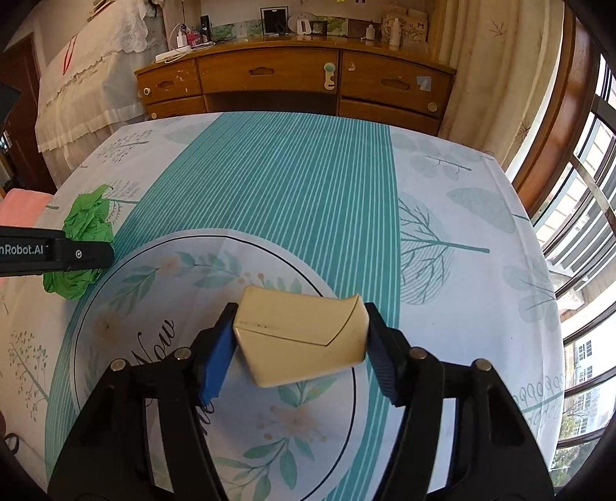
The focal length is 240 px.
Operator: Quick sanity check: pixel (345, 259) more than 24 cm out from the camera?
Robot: no
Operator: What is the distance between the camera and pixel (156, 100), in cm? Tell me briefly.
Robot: From the viewpoint of this photo, pixel (156, 100) is 71.4 cm away.
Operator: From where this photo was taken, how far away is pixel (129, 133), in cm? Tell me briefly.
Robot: From the lens, pixel (129, 133) is about 29.2 cm away.
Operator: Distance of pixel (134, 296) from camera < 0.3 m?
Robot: yes
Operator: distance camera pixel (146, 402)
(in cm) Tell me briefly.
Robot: In this image, the depth of pixel (146, 402) is roughly 8.8 cm.
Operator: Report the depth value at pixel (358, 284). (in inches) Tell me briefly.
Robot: Pixel (358, 284) has a depth from the camera of 5.3 in.
